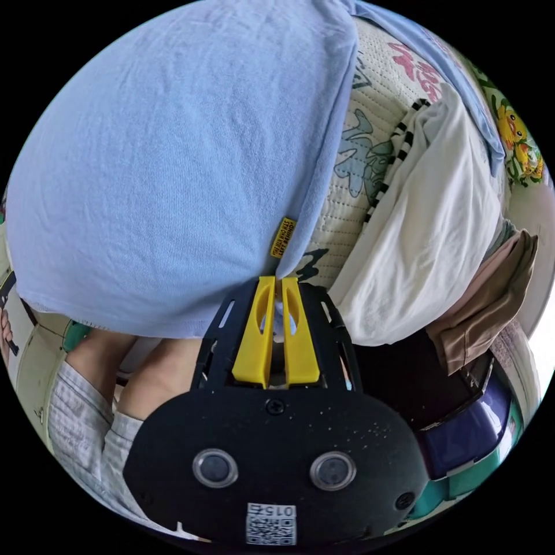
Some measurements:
Range to point (393, 223)? -> About 13.5 centimeters
Point (404, 316): how much farther than point (222, 155)? -> About 10.7 centimeters
is point (242, 199) closer than 6 centimeters to the camera
Write 1 for yes and 0 for no. -> 0
